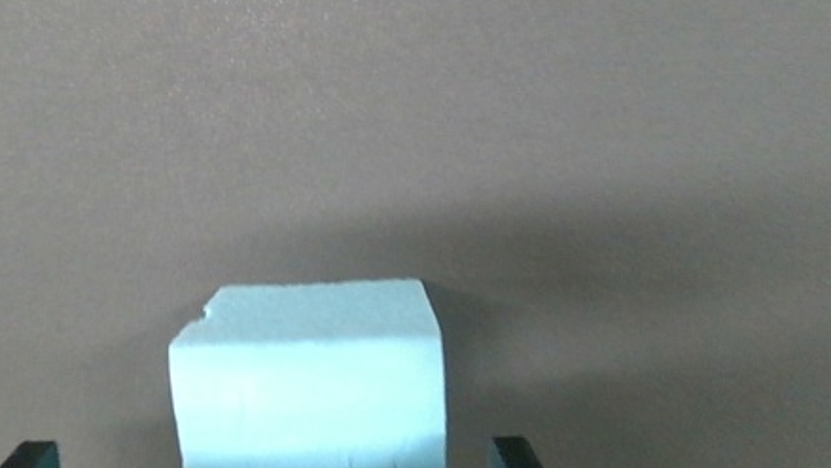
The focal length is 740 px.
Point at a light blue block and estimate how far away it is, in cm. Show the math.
Pixel: (307, 389)
Opposite edges: (182, 455), (443, 442)
Apparent size = √((443 - 182)² + (455 - 442)²) = 261 px
Real size ≈ 5.2 cm
Depth = focal length · real size / apparent size = 740 · 5.2 / 261 = 14.7 cm
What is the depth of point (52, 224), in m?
0.21
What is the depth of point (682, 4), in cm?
19.8
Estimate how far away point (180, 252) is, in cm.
21.3
